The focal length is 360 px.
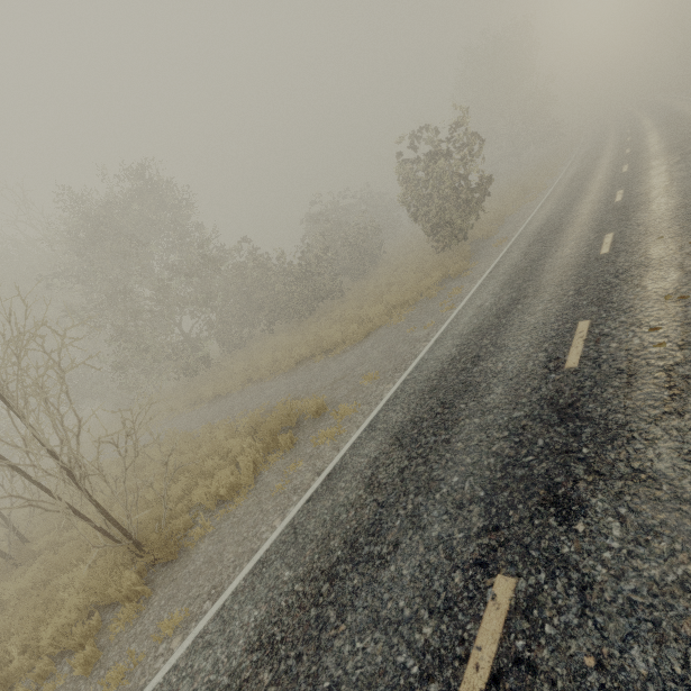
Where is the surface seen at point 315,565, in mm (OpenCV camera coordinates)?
(-395, 2850, 4646)

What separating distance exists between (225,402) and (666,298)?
1506 cm

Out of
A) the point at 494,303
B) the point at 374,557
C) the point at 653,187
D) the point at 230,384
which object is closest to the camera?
the point at 374,557

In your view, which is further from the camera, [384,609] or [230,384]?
[230,384]

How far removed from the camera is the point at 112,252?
694 inches

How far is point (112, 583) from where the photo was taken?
6.38m

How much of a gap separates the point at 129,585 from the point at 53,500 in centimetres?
1002

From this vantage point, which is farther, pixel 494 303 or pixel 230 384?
pixel 230 384

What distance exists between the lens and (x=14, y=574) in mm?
9339

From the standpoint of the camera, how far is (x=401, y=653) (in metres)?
3.20

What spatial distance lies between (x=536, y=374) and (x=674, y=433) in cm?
212

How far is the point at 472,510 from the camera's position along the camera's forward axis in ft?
13.6

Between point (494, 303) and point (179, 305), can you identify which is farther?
point (179, 305)

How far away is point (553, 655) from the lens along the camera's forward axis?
267 cm

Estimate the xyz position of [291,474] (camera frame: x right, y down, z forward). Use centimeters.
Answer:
(-111, 266, 741)

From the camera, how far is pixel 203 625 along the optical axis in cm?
479

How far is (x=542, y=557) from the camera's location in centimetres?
331

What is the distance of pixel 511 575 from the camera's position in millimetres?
3301

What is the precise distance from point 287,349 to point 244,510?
10567mm

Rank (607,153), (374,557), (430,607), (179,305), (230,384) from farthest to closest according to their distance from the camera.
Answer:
(607,153)
(179,305)
(230,384)
(374,557)
(430,607)

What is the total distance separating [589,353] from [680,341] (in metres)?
1.06
